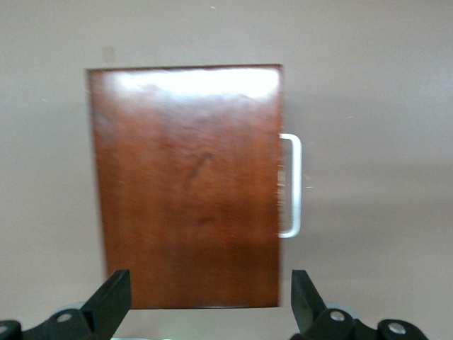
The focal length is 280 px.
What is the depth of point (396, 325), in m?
0.095
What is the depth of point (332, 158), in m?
0.575
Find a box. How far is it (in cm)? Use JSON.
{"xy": [188, 188], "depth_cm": 37.7}
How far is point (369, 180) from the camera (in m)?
0.581
